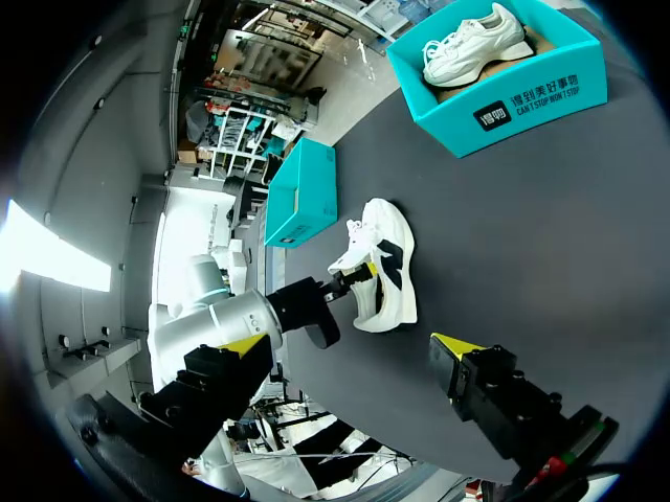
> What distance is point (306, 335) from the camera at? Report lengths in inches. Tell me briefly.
The camera sees point (306, 335) at a depth of 32.0 inches.
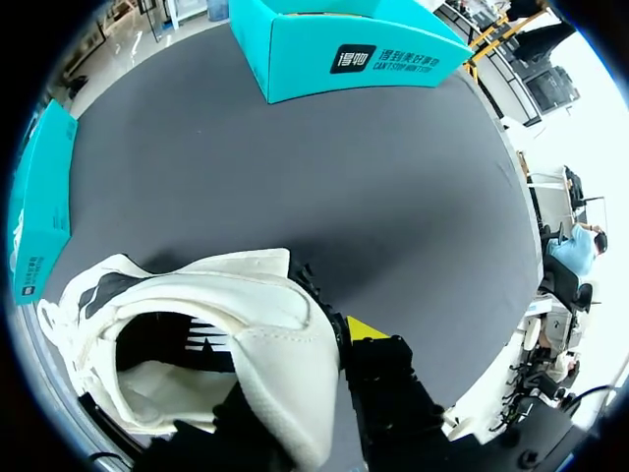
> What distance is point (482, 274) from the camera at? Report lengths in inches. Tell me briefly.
The camera sees point (482, 274) at a depth of 12.3 inches.
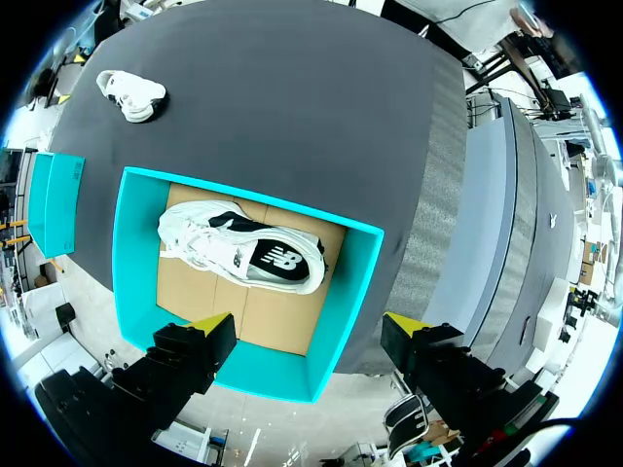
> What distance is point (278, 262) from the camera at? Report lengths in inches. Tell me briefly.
The camera sees point (278, 262) at a depth of 12.3 inches.
